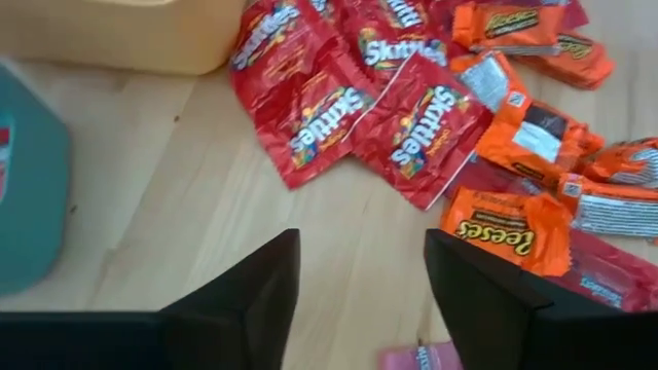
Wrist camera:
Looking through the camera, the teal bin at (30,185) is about 17.3cm away.
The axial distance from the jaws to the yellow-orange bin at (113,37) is 10.8cm.
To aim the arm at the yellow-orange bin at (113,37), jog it 13.5cm left and 7.2cm up.
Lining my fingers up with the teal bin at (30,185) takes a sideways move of 16.9cm left.
